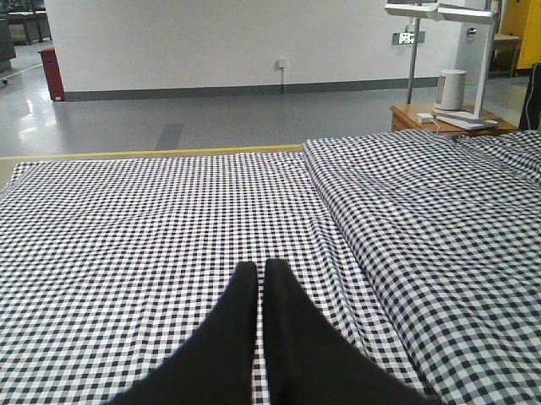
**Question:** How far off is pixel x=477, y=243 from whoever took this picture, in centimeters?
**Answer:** Roughly 80.9 cm

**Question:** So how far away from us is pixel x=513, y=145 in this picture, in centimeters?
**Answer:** Roughly 136.0 cm

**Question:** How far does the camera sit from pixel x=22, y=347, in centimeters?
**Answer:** Roughly 70.2 cm

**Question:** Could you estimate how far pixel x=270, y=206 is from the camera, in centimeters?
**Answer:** Roughly 114.0 cm

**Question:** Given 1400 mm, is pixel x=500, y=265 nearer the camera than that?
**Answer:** Yes

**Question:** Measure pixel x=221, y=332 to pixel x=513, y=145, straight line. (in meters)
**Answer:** Roughly 1.532 m

